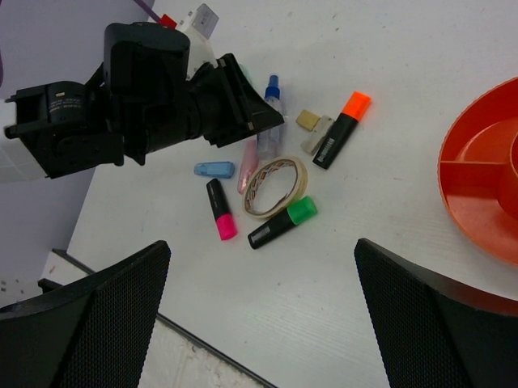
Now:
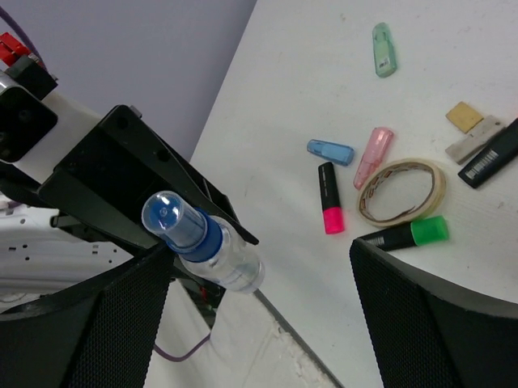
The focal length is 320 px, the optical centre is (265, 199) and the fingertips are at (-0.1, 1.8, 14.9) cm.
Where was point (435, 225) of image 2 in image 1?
[305, 205]
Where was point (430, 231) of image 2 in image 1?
[303, 210]
